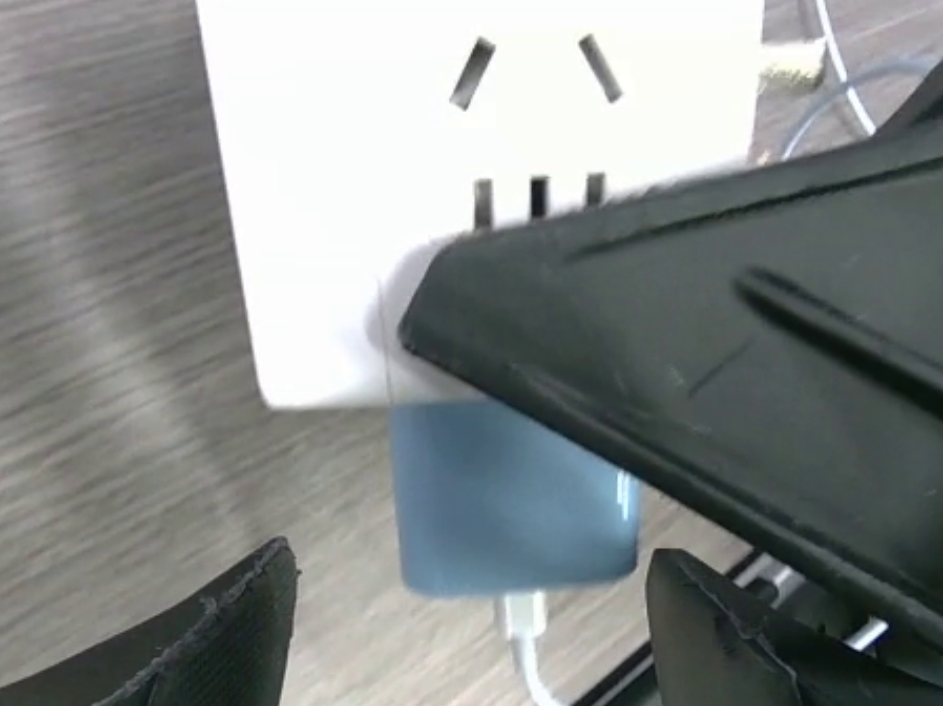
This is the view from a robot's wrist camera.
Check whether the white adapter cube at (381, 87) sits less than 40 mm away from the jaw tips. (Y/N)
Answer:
N
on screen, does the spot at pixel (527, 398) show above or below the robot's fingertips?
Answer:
above
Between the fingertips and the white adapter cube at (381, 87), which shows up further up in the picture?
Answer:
the white adapter cube at (381, 87)
